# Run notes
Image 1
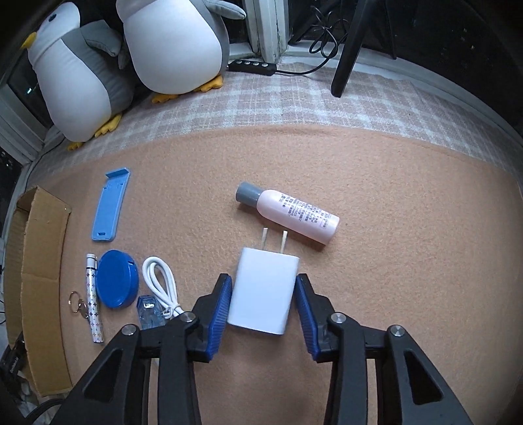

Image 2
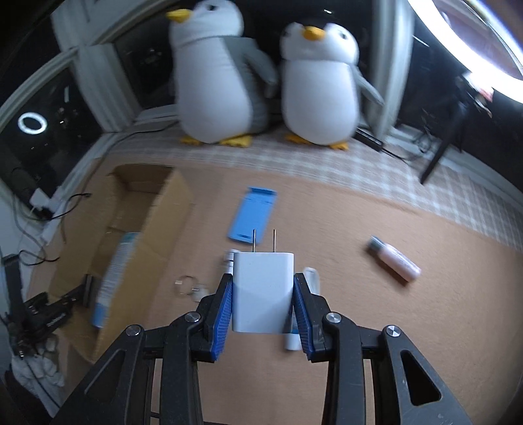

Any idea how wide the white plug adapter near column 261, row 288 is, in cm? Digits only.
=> 3.1
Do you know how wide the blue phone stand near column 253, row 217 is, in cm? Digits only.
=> 4.1
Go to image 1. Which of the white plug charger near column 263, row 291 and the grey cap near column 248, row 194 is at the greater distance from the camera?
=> grey cap
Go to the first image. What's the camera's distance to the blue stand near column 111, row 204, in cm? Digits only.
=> 16.0
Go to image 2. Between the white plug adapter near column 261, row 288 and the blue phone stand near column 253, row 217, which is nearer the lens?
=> white plug adapter
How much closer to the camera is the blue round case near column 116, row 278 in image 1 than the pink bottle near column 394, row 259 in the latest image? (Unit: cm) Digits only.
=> 5.3
